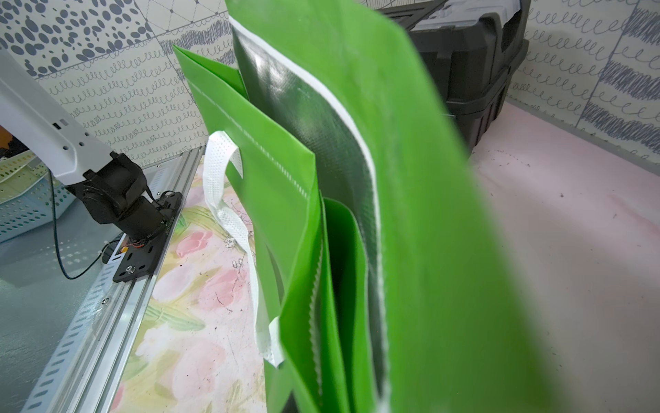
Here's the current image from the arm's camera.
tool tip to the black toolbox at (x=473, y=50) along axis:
10 in
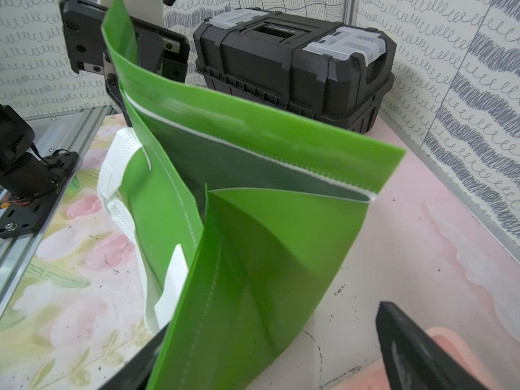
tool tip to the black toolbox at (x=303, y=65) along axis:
13 in
